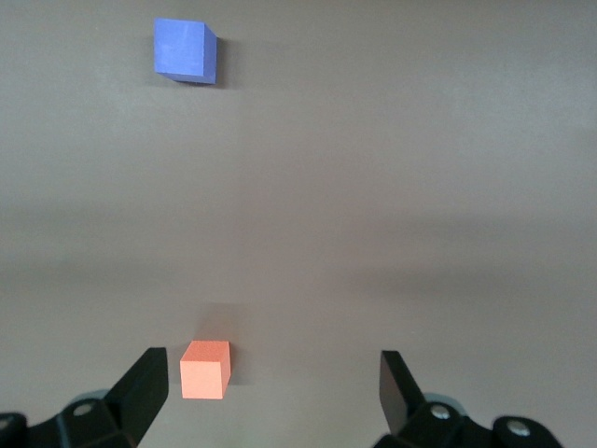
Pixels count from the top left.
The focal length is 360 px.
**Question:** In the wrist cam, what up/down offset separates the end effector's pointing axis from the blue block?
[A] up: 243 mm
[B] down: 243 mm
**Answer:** [A] up: 243 mm

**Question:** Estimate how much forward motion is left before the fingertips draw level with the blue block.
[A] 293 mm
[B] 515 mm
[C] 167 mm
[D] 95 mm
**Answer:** [A] 293 mm

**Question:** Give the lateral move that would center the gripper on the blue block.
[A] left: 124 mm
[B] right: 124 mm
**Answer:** [A] left: 124 mm

